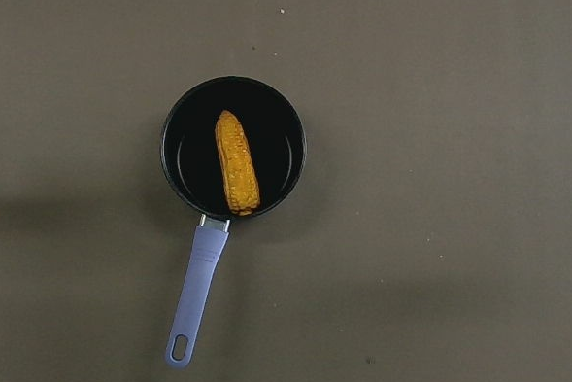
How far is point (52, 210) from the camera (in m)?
0.852
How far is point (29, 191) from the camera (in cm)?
85.7
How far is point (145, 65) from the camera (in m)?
0.876
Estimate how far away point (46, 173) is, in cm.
86.2
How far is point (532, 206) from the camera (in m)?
0.852
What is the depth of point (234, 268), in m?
0.846
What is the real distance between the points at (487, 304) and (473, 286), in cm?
3.0
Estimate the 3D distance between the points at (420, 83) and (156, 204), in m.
0.380
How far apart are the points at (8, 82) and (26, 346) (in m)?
0.343
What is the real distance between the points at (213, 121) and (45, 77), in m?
0.231
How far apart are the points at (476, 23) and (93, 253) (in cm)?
58.4
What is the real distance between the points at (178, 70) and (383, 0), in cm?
28.8
